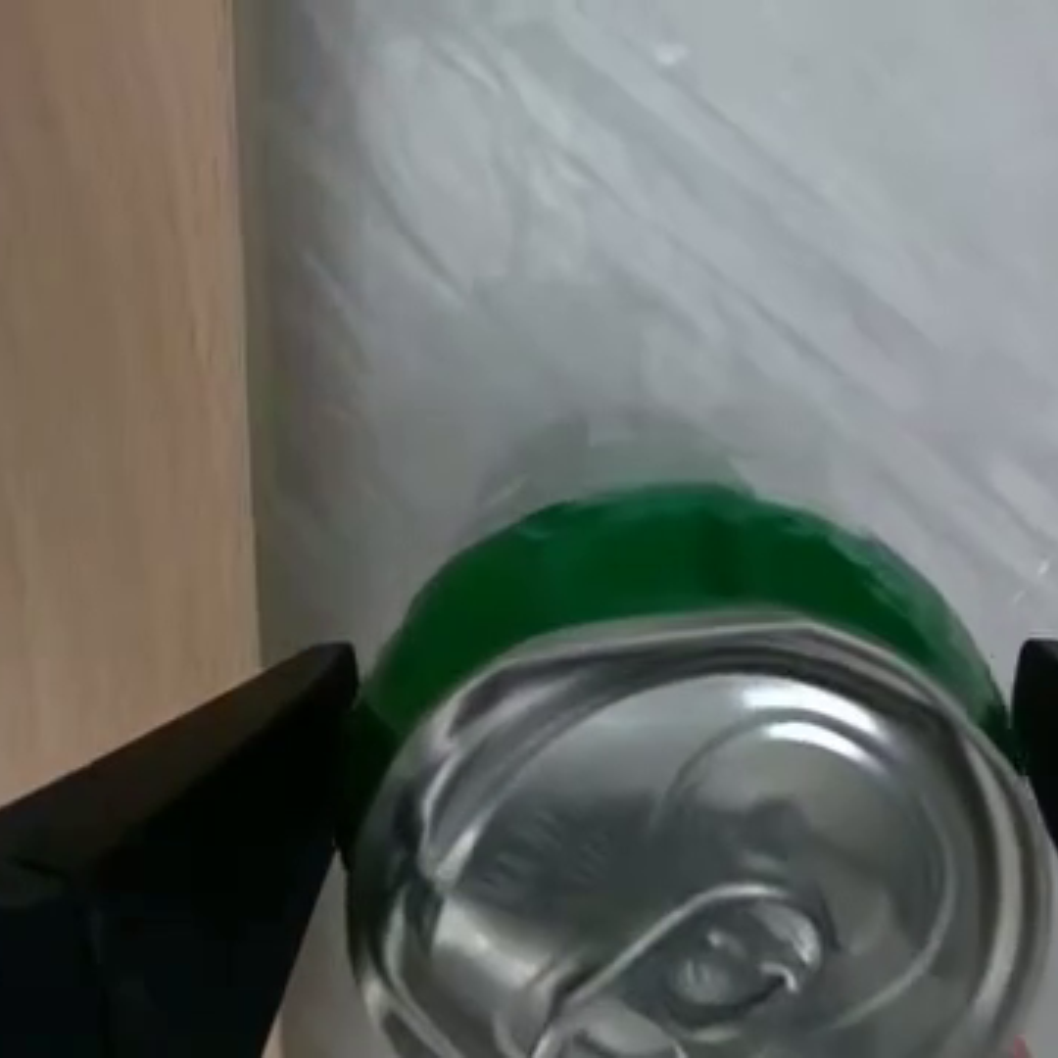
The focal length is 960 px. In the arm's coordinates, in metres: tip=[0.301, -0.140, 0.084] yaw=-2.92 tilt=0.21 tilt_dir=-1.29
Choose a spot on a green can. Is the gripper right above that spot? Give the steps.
Green can: at (686, 794)
Going straight down, the gripper lands at: (705, 691)
Offset right in the image ≈ -0.003 m
Offset up in the image ≈ -0.001 m
Image right, in the arm's axes = (cos(yaw), sin(yaw)) = (cos(-2.92), sin(-2.92)) = (-0.976, -0.220)
Image up, in the arm's axes = (-sin(yaw), cos(yaw)) = (0.220, -0.976)
Move = offset right · image right + offset up · image up = -0.003 · (-0.976, -0.220) + (-0.001) · (0.220, -0.976) = (0.003, 0.002) m
New position = tip + move = (0.301, -0.140) + (0.003, 0.002) = (0.304, -0.138) m
Distance to move = √(0.003² + 0.002²) = 0.004 m
Lined up (within 0.02 m)? 0.004 < 0.02, so yes
